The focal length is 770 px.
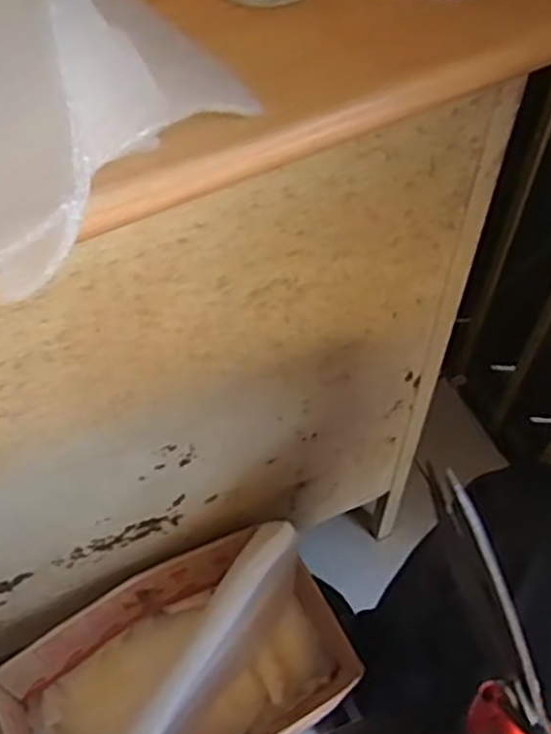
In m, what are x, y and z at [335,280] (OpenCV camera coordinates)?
(0.040, -0.057, 0.529)

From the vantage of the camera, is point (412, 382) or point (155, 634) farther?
point (155, 634)

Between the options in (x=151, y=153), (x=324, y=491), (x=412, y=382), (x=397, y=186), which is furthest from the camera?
(x=324, y=491)

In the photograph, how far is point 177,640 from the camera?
0.828 metres

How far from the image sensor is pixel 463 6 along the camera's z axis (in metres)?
0.420

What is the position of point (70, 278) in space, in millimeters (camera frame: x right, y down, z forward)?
(-110, -47, 416)

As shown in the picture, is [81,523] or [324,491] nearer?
[81,523]

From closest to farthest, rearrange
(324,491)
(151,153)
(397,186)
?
(151,153) → (397,186) → (324,491)

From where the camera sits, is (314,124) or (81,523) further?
(81,523)

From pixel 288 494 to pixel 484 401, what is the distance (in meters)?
0.477

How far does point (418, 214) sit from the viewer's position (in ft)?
1.670

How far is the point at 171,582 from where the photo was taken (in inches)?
29.69

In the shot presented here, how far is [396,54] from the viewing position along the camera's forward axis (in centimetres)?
41.3

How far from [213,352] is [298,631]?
394 millimetres

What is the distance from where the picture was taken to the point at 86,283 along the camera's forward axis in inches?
16.65

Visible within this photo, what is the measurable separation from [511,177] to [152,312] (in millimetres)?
566

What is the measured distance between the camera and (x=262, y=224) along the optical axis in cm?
44.9

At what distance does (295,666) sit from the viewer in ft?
2.593

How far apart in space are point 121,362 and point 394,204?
0.199 meters

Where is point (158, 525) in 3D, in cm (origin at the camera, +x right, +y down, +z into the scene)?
(-11.1, 15.0, 72.2)

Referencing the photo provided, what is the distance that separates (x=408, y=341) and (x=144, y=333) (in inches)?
9.85

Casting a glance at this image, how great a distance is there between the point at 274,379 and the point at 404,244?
14.2 centimetres

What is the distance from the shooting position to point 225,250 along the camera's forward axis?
1.485 feet
